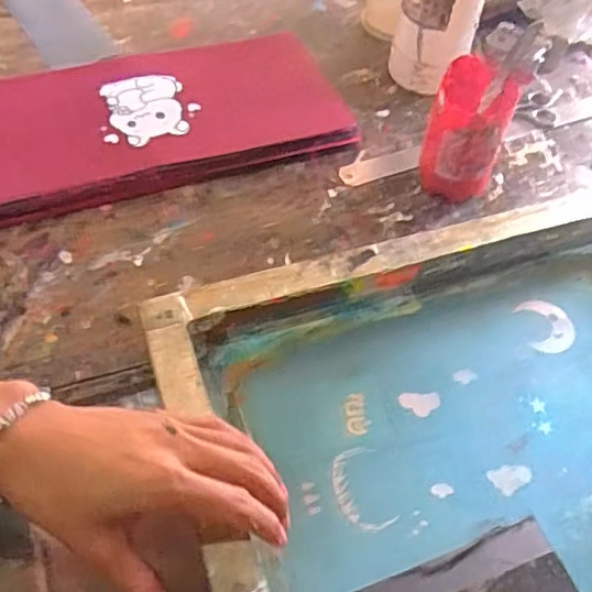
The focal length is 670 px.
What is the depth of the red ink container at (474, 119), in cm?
59.8
